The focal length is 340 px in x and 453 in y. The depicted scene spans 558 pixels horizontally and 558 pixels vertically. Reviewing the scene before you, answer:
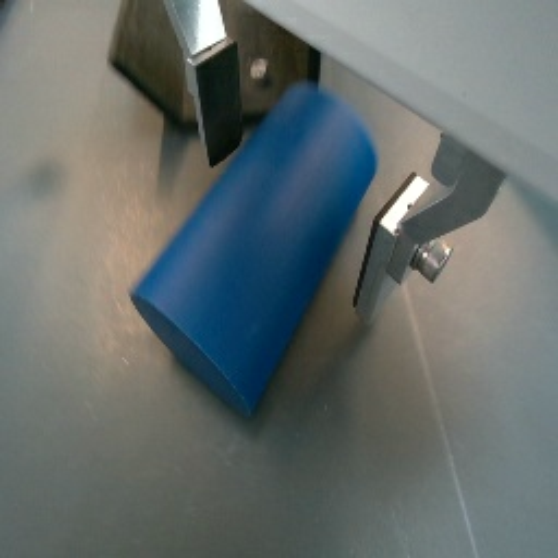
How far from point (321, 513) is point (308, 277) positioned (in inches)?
2.34

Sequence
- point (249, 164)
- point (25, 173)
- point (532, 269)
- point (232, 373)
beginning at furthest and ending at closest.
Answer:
point (25, 173) → point (532, 269) → point (249, 164) → point (232, 373)

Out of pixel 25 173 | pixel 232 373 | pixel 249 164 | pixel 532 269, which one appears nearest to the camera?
pixel 232 373

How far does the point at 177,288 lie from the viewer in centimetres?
10.6

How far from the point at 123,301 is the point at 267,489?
0.085 metres

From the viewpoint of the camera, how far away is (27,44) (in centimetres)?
24.0

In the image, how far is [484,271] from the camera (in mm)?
149

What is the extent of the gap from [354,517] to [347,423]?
2.3 centimetres

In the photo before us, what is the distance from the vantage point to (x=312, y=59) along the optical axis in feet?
0.571

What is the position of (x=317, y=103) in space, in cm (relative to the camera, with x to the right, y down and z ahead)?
(1.8, -5.4, 13.9)

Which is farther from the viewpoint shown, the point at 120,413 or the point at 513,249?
the point at 513,249

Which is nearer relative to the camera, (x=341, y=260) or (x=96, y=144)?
(x=341, y=260)

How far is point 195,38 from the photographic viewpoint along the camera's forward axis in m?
0.132

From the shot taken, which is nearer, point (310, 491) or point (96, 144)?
point (310, 491)

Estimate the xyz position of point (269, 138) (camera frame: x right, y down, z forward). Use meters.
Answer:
(-0.001, -0.041, 0.132)

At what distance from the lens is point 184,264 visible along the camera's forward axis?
10.9 cm

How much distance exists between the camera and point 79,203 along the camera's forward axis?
17.3 cm

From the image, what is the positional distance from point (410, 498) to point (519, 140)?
0.091m

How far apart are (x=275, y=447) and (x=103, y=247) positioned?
0.107 metres

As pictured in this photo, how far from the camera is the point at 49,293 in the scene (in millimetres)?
151

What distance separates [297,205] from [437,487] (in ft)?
0.283

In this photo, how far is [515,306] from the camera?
0.463 ft

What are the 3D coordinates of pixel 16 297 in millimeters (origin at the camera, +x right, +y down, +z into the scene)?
(-115, 6, 150)
